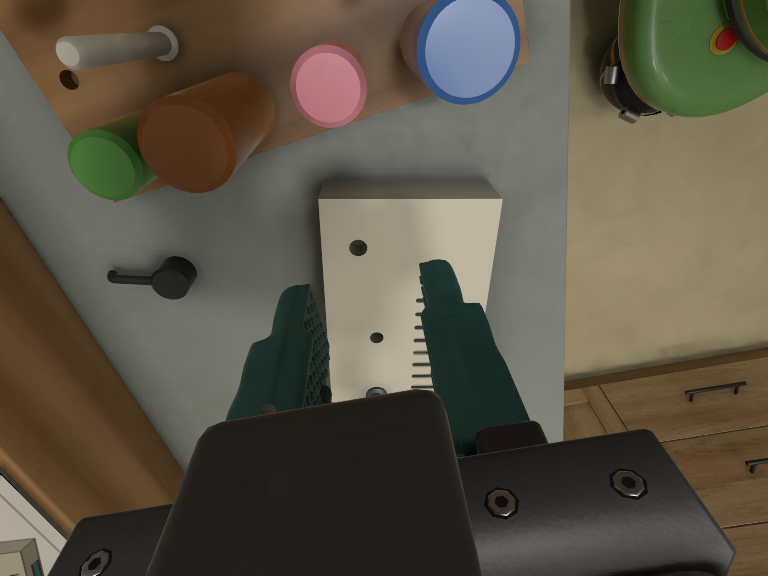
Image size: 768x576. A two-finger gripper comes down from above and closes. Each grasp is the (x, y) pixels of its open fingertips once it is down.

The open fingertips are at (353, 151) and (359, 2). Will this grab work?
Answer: Yes

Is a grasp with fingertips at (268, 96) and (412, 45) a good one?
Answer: No

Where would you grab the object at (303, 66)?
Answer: [[272, 17], [398, 119]]

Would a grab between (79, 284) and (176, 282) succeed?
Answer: No

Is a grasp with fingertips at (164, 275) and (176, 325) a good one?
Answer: No

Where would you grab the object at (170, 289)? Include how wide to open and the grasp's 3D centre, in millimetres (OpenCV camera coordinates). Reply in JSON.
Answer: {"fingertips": [[155, 231], [174, 310]], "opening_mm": 71, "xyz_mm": [-173, -12, 353]}

